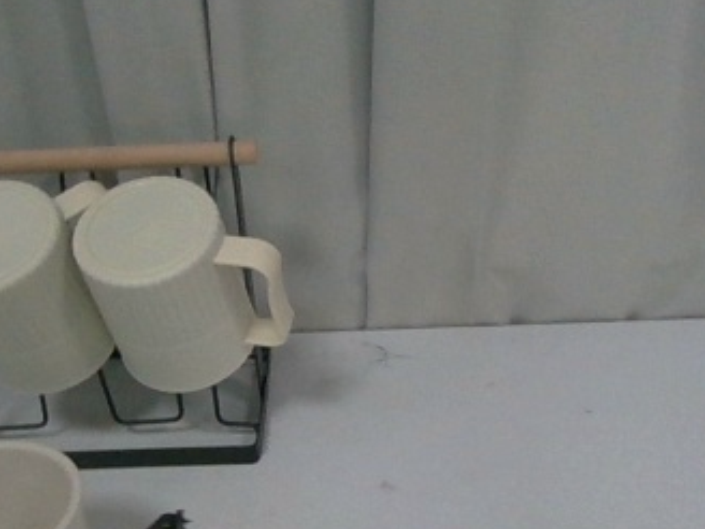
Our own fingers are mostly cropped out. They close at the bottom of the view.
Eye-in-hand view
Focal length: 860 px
Q: How far does the hand have to reach forward to get level with the rack at 220,431?
1. 0.249 meters
2. 0.349 meters
A: 2.
Q: Are my fingertips within 0.6 meters of the cup at 157,259?
1. No
2. Yes
A: 2.
Q: Is the rack at 220,431 on the left or right of the gripper as seen in the photo?
1. right
2. left
A: 2.
